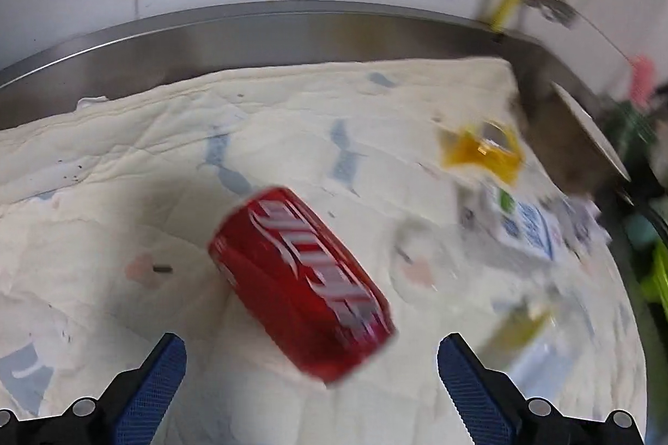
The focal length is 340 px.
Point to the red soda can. <303, 282>
